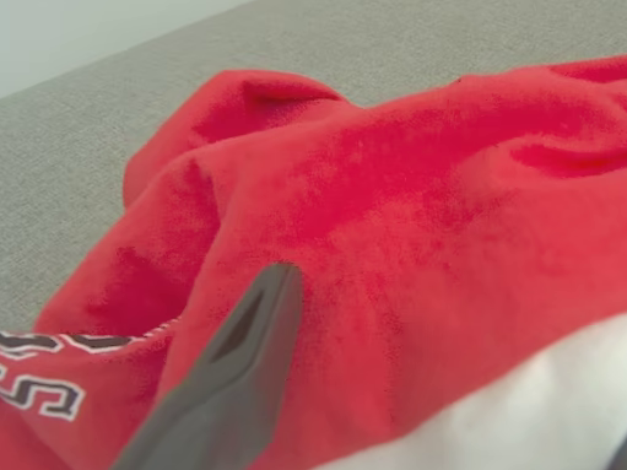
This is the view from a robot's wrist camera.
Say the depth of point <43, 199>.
About 0.265m
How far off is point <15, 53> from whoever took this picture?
About 0.481m
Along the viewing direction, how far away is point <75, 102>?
About 0.323m
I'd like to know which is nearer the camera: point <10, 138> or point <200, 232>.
Point <200, 232>
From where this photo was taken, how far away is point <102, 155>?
About 0.281m
